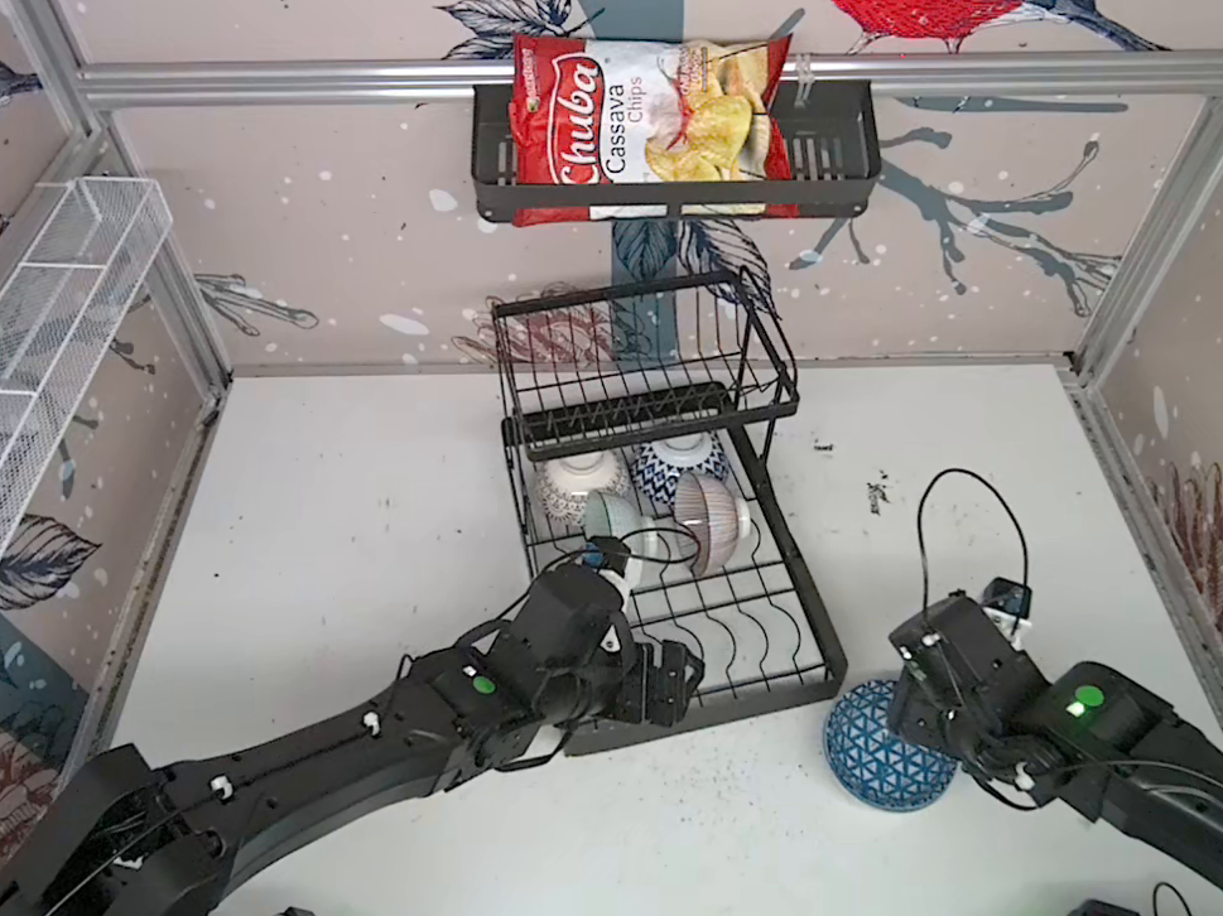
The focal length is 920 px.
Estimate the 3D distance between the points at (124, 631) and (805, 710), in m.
0.76
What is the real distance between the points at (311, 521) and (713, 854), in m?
0.58
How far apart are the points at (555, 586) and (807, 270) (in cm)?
68.5
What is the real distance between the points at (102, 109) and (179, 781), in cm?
78.4
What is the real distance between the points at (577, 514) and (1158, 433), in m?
0.73
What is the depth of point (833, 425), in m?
1.18
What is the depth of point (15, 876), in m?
0.45
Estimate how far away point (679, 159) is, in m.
0.89
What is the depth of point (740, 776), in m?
0.89
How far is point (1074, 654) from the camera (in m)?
0.97
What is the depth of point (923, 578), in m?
0.62
